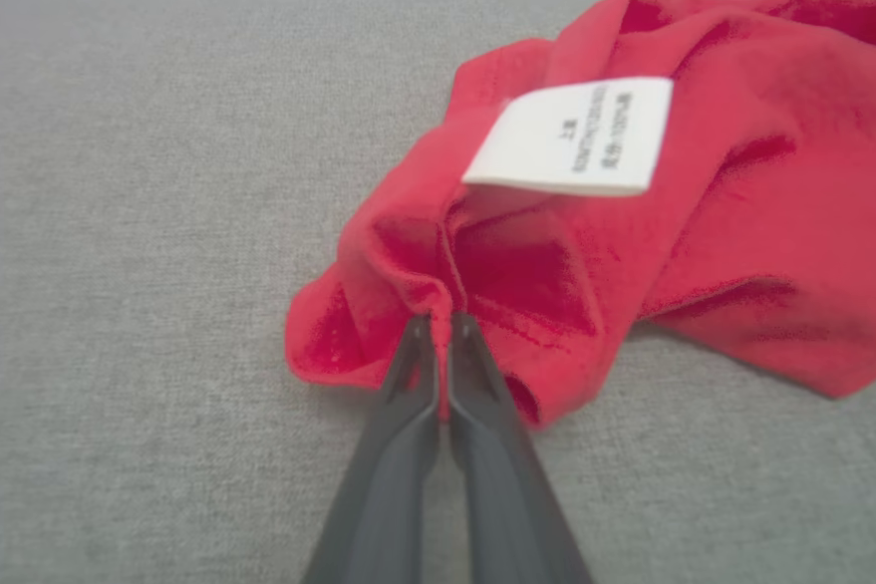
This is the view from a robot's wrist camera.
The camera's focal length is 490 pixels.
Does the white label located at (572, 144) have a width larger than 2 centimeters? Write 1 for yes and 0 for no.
1
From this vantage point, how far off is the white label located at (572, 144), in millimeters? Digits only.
83
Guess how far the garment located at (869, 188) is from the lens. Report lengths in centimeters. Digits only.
14.6
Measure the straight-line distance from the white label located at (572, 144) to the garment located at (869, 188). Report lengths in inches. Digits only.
4.9
